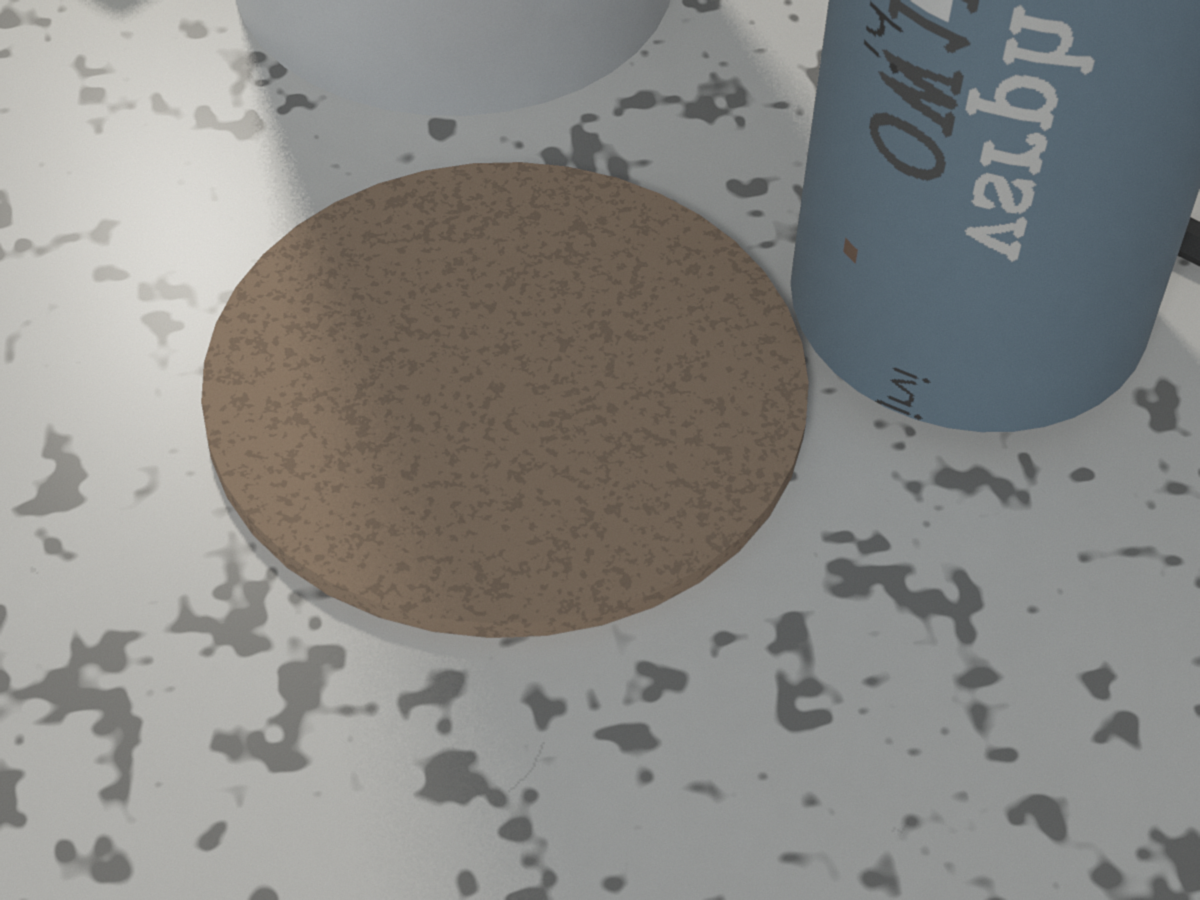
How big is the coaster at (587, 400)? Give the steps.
Physical span ≈ 9.9 cm
Opposite edges: (201, 400), (806, 400)
Span in pixels = 806 − 201 = 605 px
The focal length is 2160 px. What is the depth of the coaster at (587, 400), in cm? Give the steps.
Distance from the camera = focal length × physical span ÷ span in pixels = 2160 × 9.9 ÷ 605 = 35.3 cm
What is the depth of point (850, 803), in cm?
31.4
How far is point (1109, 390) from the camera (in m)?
0.354
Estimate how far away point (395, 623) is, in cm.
33.2
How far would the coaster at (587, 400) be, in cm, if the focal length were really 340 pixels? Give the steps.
Distance from the camera = focal length × physical span ÷ span in pixels = 340 × 9.9 ÷ 605 = 5.6 cm
